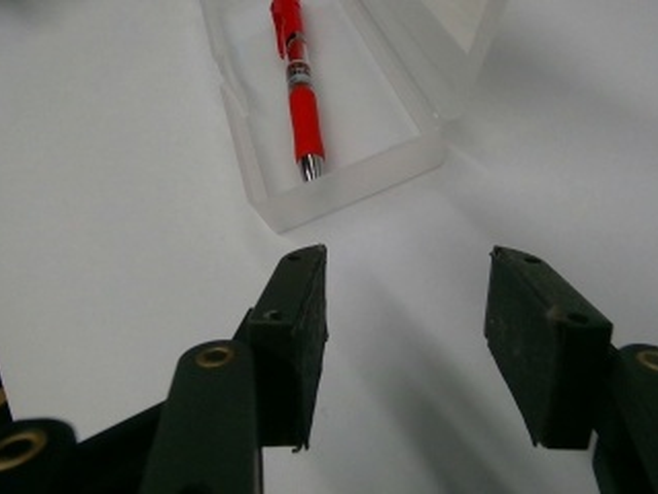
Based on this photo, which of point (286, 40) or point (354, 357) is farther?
point (286, 40)

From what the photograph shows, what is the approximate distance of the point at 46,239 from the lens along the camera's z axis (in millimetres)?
206

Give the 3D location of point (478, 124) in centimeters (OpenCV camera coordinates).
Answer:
(5.8, -4.8, 17.0)

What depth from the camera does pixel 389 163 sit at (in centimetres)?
15.6

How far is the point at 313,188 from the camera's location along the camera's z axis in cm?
15.5

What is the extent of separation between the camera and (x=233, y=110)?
0.707ft

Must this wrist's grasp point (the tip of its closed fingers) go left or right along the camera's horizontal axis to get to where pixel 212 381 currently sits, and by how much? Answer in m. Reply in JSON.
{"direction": "left", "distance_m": 0.034}

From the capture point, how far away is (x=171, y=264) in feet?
0.58

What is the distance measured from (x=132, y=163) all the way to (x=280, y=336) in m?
0.17

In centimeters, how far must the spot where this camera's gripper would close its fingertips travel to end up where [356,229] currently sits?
5.3

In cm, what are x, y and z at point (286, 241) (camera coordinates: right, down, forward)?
(-1.5, -0.2, 16.8)

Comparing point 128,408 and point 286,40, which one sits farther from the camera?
point 286,40

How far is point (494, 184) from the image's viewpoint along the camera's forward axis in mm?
155

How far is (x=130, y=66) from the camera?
0.858ft

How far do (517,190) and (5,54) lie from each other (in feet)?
1.12

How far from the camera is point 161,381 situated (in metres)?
0.15

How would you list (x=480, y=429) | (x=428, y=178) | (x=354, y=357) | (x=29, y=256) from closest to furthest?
(x=480, y=429), (x=354, y=357), (x=428, y=178), (x=29, y=256)

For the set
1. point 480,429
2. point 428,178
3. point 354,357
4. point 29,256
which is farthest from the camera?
point 29,256

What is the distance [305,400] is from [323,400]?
0.06 metres

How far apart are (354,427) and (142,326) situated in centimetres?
8.8

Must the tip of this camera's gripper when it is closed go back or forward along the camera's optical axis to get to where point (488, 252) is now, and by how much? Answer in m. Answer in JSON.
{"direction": "forward", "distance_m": 0.031}

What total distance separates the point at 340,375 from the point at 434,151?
8.5 centimetres

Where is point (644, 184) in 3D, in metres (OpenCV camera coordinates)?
(0.104, -0.021, 0.138)

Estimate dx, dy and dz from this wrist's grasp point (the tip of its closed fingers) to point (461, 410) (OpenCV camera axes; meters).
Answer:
(0.020, 0.037, 0.010)

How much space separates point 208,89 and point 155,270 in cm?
10.3

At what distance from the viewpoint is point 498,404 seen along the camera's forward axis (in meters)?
0.12

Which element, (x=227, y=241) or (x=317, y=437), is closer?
(x=317, y=437)
